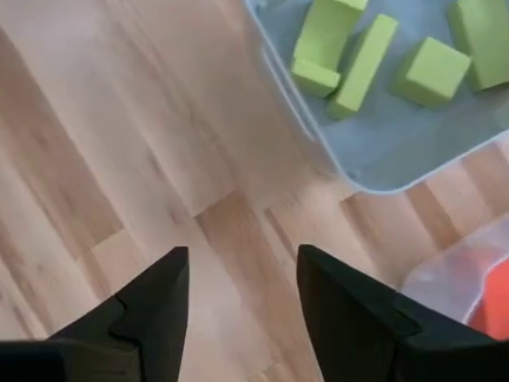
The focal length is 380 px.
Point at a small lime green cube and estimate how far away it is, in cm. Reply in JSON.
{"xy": [434, 68], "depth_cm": 22.9}
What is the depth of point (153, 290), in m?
0.077
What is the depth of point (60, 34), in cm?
26.3
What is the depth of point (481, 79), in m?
0.242
